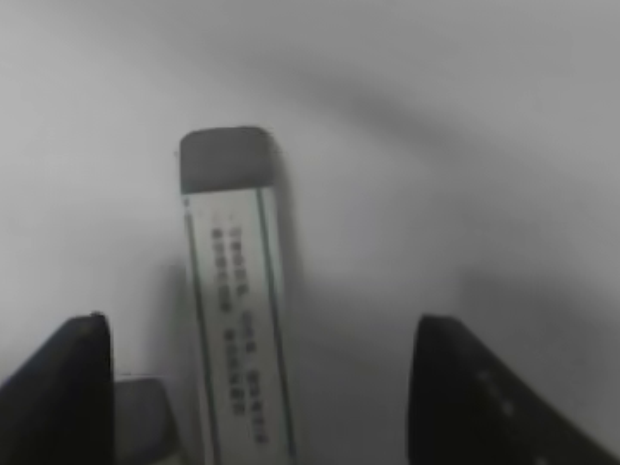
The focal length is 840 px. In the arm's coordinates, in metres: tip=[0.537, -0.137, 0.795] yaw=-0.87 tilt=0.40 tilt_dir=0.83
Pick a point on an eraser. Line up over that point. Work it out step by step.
Eraser: at (241, 328)
Going straight down, the gripper lands at: (262, 344)
Offset right in the image ≈ -0.004 m
Offset up in the image ≈ 0.002 m
Image right, in the arm's axes = (cos(yaw), sin(yaw)) = (cos(-0.87), sin(-0.87)) = (0.645, -0.764)
Image up, in the arm's axes = (-sin(yaw), cos(yaw)) = (0.764, 0.645)
Move = offset right × image right + offset up × image up = -0.004 × (0.645, -0.764) + 0.002 × (0.764, 0.645) = (-0.001, 0.004) m
Goal = tip + move = (0.537, -0.137) + (-0.001, 0.004) = (0.536, -0.133) m
Distance to move = √((-0.001)² + 0.004²) = 0.004 m
Lined up to begin with (within 0.02 m)? 0.004 < 0.02, so yes
